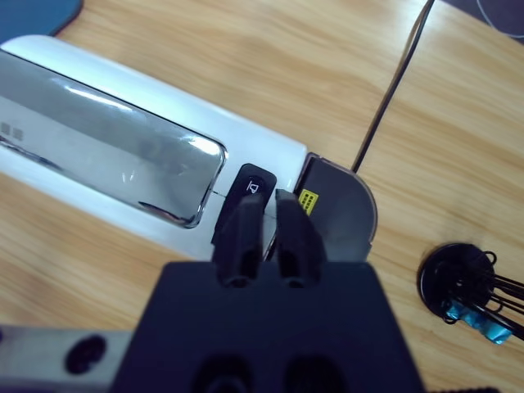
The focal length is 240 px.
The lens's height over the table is 347 mm.
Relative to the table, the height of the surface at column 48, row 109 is 221 mm.
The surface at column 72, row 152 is 219 mm above the table.
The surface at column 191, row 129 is 215 mm above the table.
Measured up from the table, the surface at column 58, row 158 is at 218 mm.
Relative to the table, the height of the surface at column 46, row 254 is 0 mm.
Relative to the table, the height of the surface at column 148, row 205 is 217 mm.
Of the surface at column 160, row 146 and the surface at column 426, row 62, the surface at column 426, row 62 is lower.
